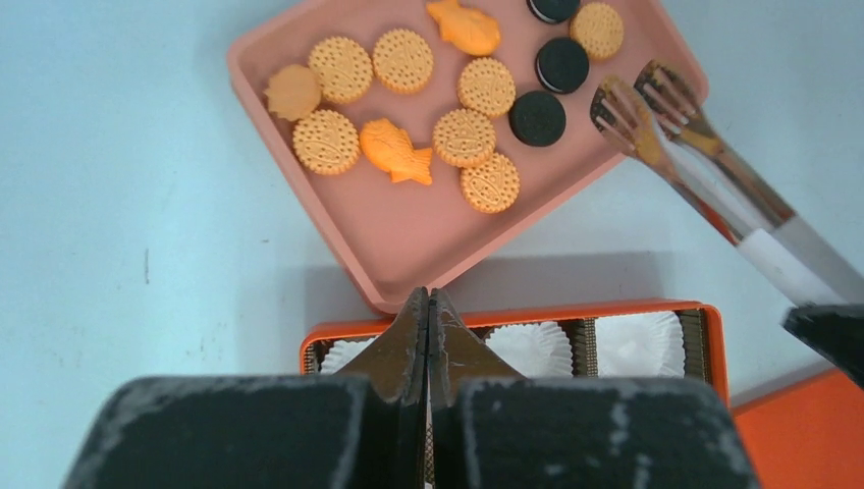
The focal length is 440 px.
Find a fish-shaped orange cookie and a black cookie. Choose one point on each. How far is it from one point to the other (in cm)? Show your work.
Fish-shaped orange cookie: pixel (391, 153), depth: about 32.9 cm
Black cookie: pixel (538, 116), depth: about 35.9 cm
Offset across the image: about 12.3 cm
Depth offset = 35.9 - 32.9 = 3.0 cm
Straight-line distance = sqrt(offset across the image^2 + depth offset^2) = sqrt(12.3^2 + 3.0^2) = 12.7 cm
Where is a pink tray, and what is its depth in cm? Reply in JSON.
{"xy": [406, 234], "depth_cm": 34.4}
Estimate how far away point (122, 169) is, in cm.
31.6
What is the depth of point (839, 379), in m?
0.429
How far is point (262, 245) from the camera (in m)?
0.333
